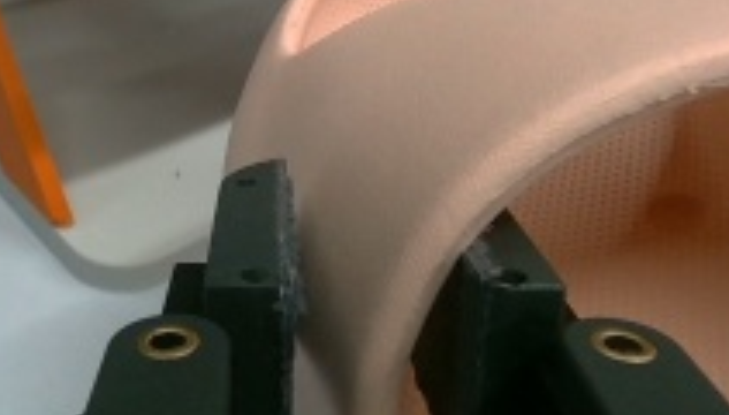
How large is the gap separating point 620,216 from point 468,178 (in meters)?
0.126

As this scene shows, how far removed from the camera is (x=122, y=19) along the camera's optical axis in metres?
0.363

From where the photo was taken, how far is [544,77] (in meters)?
0.084

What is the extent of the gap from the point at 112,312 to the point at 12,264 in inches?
1.57

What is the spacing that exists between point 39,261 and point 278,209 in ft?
0.589

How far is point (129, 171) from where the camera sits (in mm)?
274

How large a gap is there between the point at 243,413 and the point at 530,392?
0.096 ft

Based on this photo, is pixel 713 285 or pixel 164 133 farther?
pixel 164 133

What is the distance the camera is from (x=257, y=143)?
0.469 ft

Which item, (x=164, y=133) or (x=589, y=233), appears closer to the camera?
(x=589, y=233)

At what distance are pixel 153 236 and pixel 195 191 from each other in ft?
0.098

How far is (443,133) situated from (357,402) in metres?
0.031

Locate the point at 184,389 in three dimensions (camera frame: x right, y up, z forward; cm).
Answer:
(-1.5, -1.6, 6.4)

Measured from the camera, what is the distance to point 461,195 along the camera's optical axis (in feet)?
0.264

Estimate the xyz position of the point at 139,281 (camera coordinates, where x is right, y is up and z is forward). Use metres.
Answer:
(-0.074, -0.024, 0.240)

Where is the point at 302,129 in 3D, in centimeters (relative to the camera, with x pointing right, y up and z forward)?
(-1.0, 1.3, 12.0)

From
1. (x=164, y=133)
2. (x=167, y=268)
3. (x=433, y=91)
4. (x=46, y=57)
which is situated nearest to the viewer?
(x=433, y=91)

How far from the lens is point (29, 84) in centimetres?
30.4

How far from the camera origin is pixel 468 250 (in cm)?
8.2

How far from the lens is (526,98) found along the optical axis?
0.273ft

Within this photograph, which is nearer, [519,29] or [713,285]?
[519,29]

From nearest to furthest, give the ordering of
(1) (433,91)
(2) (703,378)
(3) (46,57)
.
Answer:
(2) (703,378) → (1) (433,91) → (3) (46,57)

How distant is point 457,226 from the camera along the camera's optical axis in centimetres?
8.1
